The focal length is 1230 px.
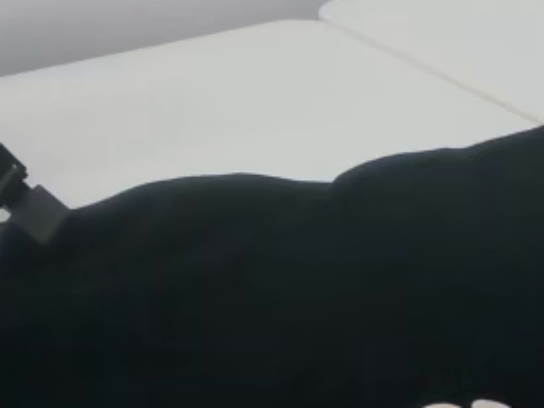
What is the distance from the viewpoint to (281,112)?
0.645 m

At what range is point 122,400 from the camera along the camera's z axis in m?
0.402

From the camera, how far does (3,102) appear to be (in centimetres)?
68.9

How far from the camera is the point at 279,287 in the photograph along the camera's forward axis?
463 mm

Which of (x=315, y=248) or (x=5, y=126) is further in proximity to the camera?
(x=5, y=126)

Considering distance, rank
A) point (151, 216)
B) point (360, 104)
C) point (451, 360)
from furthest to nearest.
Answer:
point (360, 104), point (151, 216), point (451, 360)

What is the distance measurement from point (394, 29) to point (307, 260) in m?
0.310

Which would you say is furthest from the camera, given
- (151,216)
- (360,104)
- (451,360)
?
(360,104)

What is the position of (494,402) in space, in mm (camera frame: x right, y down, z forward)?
(71, 64, 390)

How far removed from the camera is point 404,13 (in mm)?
783

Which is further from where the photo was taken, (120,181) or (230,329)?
(120,181)

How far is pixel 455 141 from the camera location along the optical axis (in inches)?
23.40

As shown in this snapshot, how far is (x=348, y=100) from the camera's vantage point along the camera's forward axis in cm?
65.4

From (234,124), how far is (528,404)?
0.942ft

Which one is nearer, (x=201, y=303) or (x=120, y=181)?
(x=201, y=303)

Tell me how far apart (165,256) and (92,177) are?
10.9cm

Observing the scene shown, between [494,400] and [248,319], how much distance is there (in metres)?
0.099

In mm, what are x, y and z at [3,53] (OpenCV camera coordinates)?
(-166, -92, 775)

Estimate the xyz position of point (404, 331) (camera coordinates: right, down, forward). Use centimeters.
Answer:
(4.7, 4.5, 43.1)

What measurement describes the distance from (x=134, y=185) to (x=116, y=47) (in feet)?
0.856

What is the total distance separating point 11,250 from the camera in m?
0.498

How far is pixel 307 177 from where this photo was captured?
1.854 feet

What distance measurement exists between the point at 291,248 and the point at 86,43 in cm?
34.9
